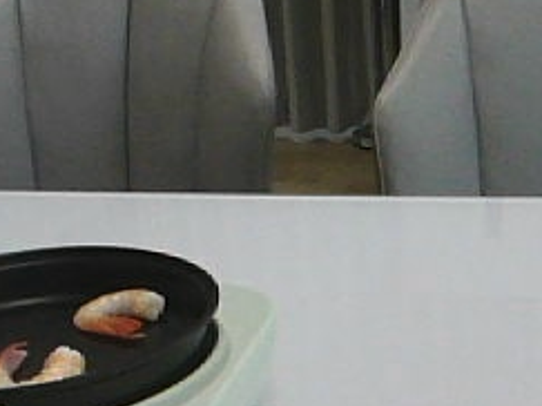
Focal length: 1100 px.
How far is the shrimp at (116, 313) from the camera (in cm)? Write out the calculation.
Actual size: about 4.1 cm
Edge pixels: (76, 313), (161, 313)
Size in the image = 161 - 76 = 85 px
Distance = focal length * actual size / size in the image = 1100 * 4.1 / 85 = 53.1 cm
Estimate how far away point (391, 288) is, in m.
0.74
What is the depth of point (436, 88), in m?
1.28
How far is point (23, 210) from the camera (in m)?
0.91
